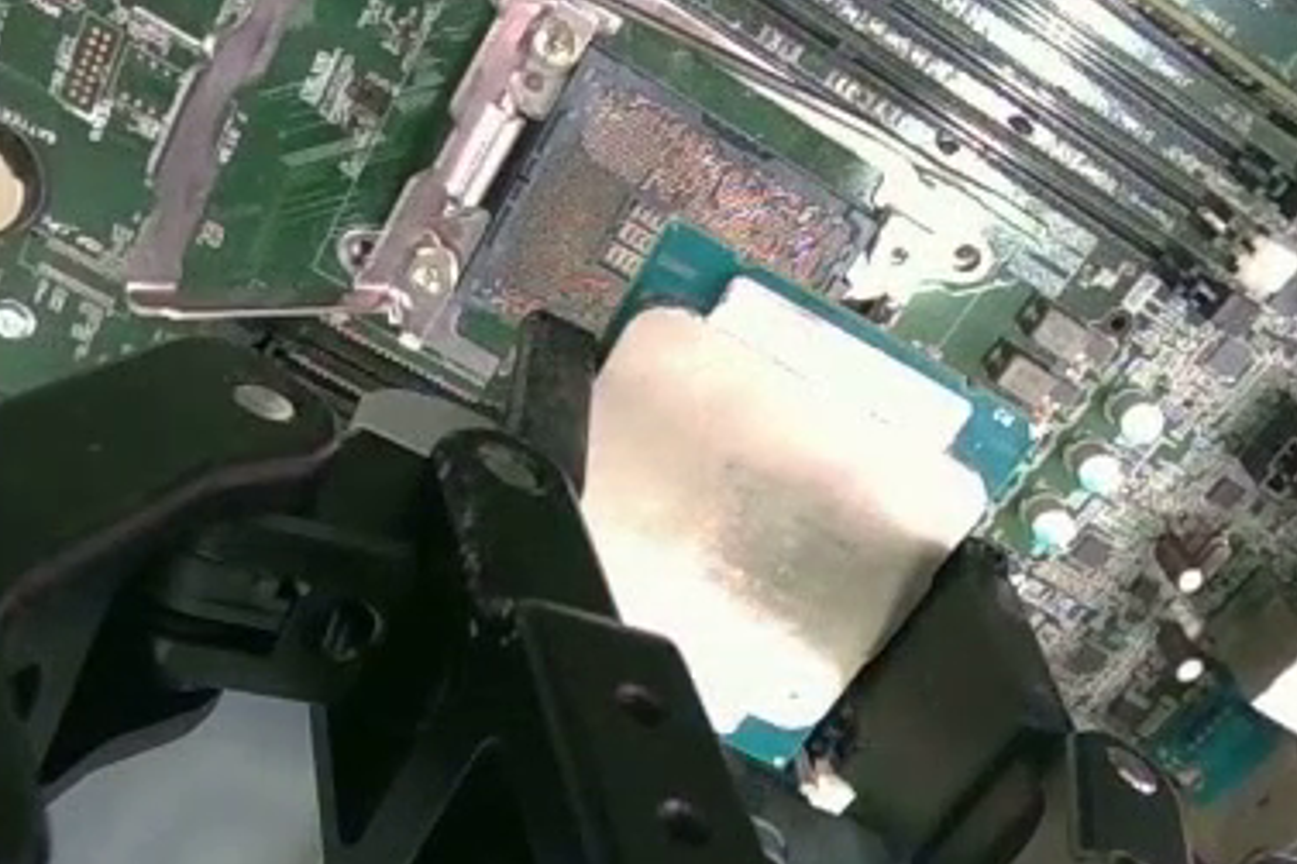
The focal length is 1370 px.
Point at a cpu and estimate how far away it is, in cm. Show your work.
Position in the image: (768, 504)
Edge pixels: (601, 371), (912, 604)
Size in the image = √((912 - 601)² + (604 - 371)²) = 389 px
Actual size ≈ 4.3 cm
Depth = focal length × actual size / size in the image = 1370 × 4.3 / 389 = 15.1 cm
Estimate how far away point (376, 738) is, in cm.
10.5
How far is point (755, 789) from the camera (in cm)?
30.2
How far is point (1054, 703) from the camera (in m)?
0.13
